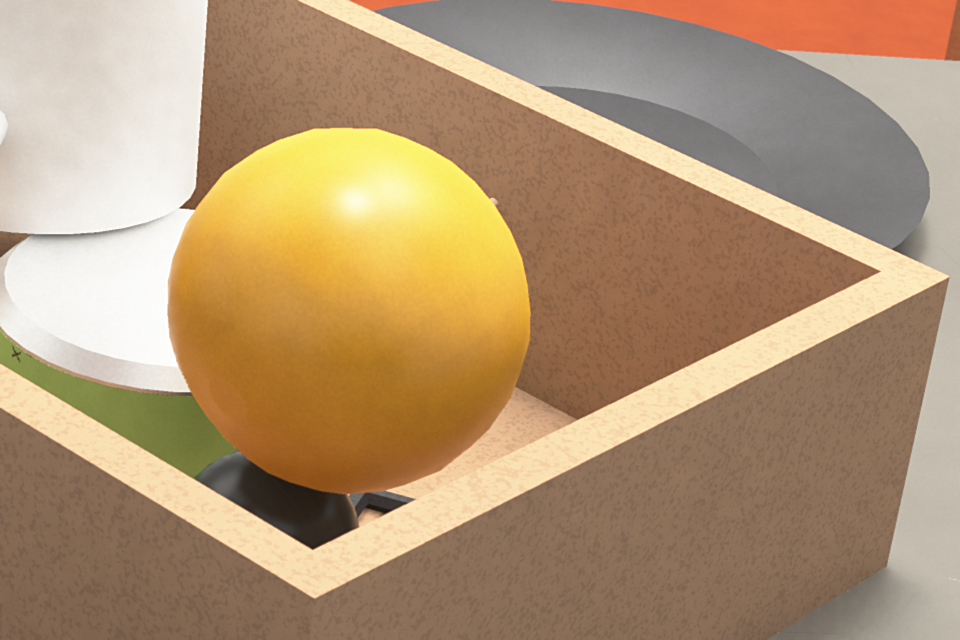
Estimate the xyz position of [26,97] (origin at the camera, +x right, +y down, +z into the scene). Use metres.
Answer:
(-0.103, -0.050, 0.697)

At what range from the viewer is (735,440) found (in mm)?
621

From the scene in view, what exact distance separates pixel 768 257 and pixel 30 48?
17.2cm

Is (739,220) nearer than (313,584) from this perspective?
No

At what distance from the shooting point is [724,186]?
2.276 feet

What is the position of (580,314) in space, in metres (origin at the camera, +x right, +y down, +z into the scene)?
(0.024, -0.001, 0.728)

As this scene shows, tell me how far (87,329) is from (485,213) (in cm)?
11.9

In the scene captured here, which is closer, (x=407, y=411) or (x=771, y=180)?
(x=407, y=411)

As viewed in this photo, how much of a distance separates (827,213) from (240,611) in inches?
13.36

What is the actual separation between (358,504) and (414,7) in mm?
274

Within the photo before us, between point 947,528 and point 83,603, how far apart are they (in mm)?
237

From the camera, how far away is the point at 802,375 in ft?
2.075

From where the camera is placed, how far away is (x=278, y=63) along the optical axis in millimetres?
771

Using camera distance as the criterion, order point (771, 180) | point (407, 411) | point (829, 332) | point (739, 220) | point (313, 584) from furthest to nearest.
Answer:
point (771, 180) → point (739, 220) → point (829, 332) → point (407, 411) → point (313, 584)

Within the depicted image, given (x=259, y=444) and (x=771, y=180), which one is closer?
(x=259, y=444)

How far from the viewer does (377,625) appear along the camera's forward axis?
21.47 inches

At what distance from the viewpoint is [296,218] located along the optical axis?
58.3 centimetres

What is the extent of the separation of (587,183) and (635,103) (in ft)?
0.643

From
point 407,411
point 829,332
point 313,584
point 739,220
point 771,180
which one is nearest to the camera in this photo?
point 313,584

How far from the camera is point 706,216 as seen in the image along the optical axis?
27.29 inches

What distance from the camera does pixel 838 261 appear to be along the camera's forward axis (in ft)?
2.205

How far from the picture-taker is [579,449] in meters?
0.582

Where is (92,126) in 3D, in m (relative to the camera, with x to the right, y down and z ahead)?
(-0.089, -0.044, 0.704)
